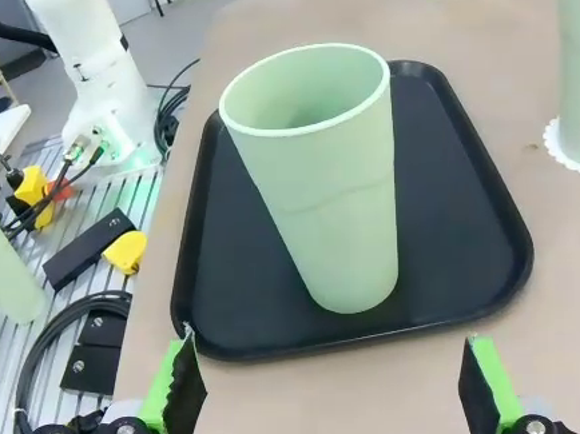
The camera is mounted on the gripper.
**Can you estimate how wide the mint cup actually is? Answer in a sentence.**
I'd say 7.3 centimetres.

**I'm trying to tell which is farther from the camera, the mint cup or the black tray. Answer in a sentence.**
The black tray lies farther out.

